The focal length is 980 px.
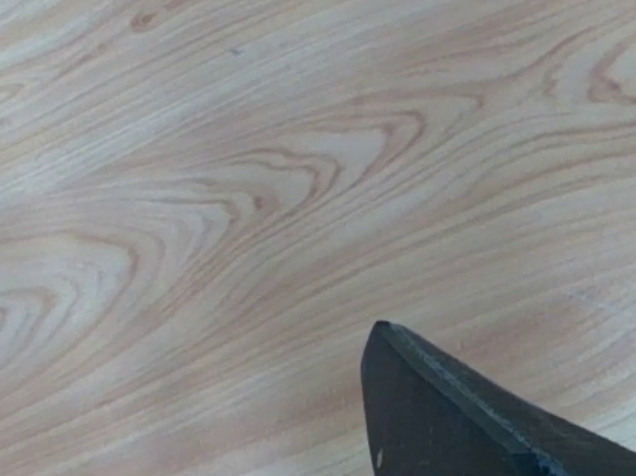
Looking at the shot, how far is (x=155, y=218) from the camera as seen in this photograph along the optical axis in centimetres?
31.7

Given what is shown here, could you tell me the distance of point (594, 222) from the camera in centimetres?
30.8

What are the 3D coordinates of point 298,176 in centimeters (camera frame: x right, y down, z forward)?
(-0.8, -2.0, 31.5)

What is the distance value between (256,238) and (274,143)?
1.22 inches

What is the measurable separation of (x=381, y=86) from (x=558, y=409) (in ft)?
0.363

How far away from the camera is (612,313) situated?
305mm

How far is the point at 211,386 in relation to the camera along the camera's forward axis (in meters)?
0.310

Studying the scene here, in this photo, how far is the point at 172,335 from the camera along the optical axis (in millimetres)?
312

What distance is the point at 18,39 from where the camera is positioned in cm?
32.7

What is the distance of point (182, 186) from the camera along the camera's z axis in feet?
1.042

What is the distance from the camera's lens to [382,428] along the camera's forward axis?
143 mm

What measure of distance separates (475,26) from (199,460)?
16.1cm

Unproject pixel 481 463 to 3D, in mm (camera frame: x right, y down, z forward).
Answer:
(16, 23, 105)

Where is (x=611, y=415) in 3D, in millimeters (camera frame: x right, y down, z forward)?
(82, 51, 302)

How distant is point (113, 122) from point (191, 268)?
5.6 cm

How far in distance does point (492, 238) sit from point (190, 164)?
0.317 ft

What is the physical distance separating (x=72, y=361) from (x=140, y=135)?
0.078 metres

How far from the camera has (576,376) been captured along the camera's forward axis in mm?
303
